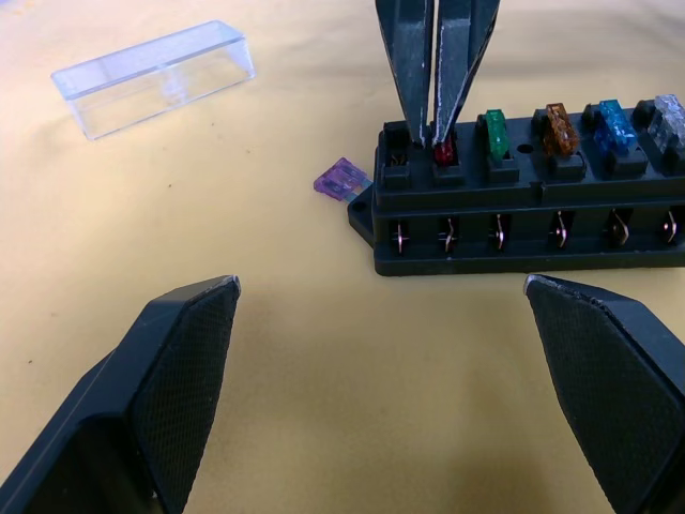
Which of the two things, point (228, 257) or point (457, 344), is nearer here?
point (457, 344)

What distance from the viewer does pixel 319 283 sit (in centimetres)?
13.5

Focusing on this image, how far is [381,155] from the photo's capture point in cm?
13.1

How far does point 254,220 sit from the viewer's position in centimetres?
15.7

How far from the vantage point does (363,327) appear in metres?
0.12

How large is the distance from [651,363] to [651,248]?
0.08 metres

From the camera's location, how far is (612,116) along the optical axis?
12.0cm

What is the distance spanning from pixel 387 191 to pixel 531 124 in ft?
0.17

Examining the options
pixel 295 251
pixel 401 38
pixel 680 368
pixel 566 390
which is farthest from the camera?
pixel 295 251

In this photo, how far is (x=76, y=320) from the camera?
13.4 cm

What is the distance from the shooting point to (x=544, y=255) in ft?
0.41

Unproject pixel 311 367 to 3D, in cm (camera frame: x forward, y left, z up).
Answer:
(11.5, 0.8, -3.1)

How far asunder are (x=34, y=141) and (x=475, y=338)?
22.1cm

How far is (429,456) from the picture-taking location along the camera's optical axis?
9.7 centimetres

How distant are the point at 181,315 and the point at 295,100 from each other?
0.524 feet

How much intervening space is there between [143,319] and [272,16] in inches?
10.39

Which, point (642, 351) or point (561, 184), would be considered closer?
point (642, 351)

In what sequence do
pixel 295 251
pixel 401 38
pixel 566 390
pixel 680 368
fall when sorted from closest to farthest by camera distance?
1. pixel 680 368
2. pixel 566 390
3. pixel 401 38
4. pixel 295 251

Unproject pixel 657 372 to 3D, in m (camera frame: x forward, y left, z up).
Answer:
(0.061, -0.047, -0.018)

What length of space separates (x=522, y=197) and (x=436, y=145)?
0.03m

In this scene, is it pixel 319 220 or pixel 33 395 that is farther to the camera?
pixel 319 220

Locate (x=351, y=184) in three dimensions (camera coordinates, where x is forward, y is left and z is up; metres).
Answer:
(0.163, -0.004, 0.026)

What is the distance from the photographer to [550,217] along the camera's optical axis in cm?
12.1
